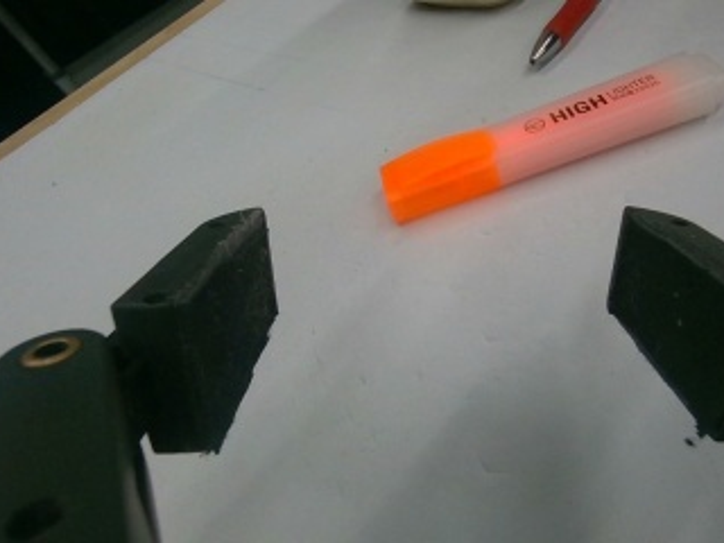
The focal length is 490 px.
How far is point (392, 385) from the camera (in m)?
0.14
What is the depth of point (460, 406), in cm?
13.1
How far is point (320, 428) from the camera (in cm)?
13.9
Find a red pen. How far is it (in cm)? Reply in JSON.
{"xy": [539, 57], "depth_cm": 20.8}
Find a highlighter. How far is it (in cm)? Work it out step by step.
Position in the image: (673, 91)
Edges: (546, 105), (566, 161)
Size in pixels = √((566 - 546)² + (161 - 105)²) = 59 px
True size ≈ 2.1 cm
Depth = focal length × true size / size in pixels = 490 × 2.1 / 59 = 17.4 cm
